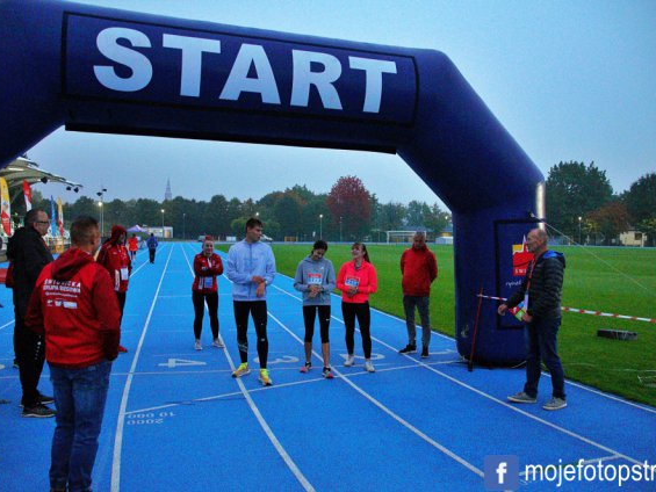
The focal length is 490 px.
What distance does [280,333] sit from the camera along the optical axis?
10.2m

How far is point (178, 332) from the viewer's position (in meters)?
10.2

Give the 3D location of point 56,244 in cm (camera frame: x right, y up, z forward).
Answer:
(-2236, 14, 4025)

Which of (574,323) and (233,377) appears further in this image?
(574,323)

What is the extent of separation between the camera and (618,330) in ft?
34.4

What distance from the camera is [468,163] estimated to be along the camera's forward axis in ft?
22.6

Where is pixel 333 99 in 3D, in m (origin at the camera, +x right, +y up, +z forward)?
(0.07, 1.80, 6.04)

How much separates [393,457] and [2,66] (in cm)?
524

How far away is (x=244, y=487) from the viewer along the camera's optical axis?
12.2 feet

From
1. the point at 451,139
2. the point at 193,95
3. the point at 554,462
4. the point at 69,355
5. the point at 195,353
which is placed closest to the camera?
the point at 69,355

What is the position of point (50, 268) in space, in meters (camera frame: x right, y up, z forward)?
(-1.84, -0.15, 3.25)

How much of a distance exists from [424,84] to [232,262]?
342 centimetres

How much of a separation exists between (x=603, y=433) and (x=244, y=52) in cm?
554

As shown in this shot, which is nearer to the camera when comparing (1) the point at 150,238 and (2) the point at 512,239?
(2) the point at 512,239

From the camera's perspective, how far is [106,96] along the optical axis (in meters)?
5.37

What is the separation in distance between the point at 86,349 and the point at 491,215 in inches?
226

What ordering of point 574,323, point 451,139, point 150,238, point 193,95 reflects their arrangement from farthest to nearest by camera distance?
point 150,238
point 574,323
point 451,139
point 193,95

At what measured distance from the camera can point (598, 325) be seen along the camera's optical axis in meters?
11.3

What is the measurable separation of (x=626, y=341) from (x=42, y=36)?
411 inches

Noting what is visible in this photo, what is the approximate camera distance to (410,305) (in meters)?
8.40

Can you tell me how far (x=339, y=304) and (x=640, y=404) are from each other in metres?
9.24

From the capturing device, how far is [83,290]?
10.4 ft
